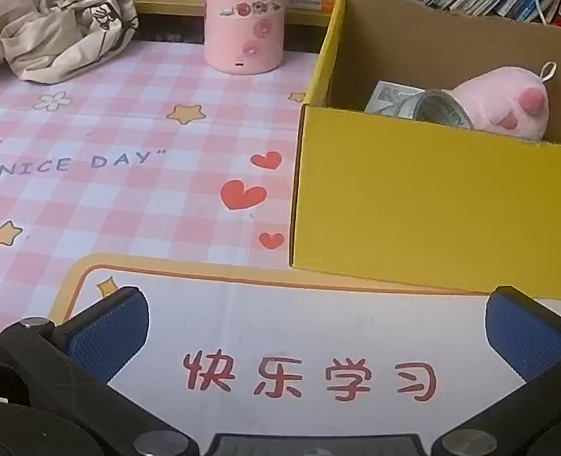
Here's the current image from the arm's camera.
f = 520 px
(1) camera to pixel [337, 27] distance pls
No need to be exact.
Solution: 36 centimetres
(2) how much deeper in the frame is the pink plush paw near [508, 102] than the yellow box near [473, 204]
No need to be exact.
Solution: 11 centimetres
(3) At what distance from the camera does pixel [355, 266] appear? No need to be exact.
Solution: 33 centimetres
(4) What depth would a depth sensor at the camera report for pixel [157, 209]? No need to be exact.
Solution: 37 centimetres
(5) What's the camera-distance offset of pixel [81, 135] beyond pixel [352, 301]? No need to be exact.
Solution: 12 centimetres
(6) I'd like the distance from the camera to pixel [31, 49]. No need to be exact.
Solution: 50 centimetres
